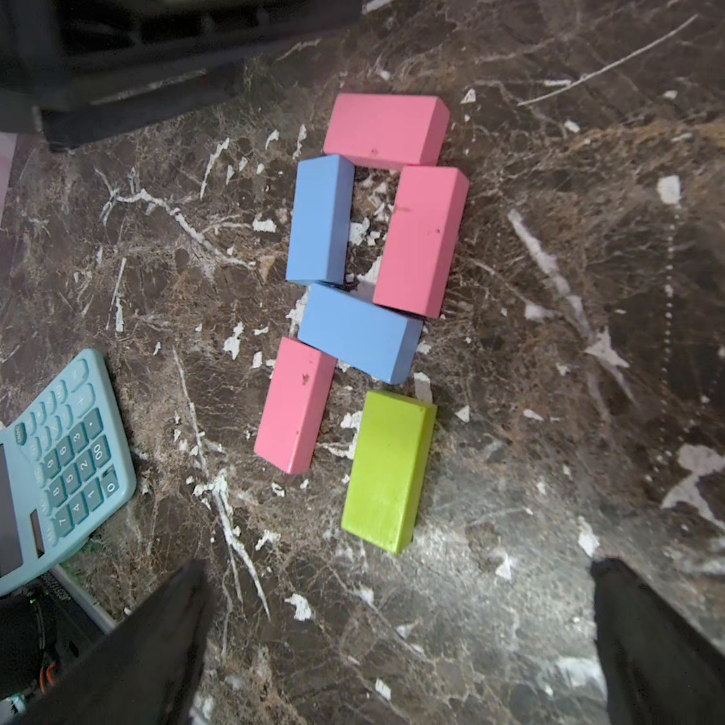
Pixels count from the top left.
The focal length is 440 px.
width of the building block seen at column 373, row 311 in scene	1.2 in
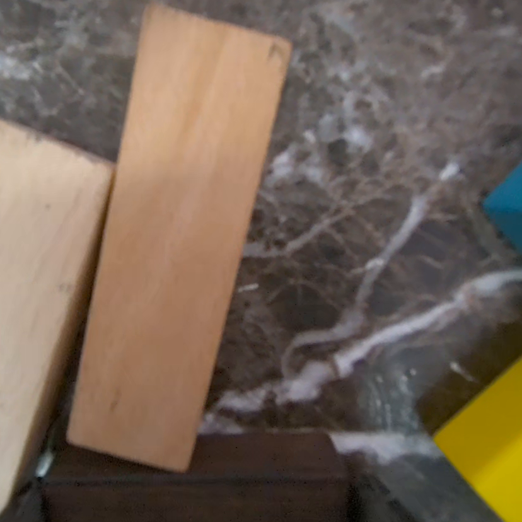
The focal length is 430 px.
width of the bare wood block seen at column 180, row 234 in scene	1.0 in
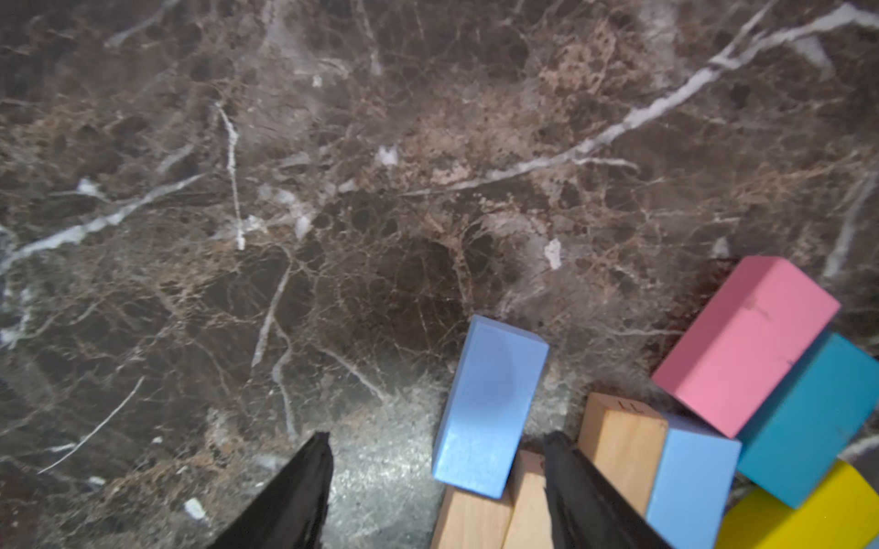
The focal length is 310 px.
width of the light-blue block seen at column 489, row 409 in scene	1.2 in
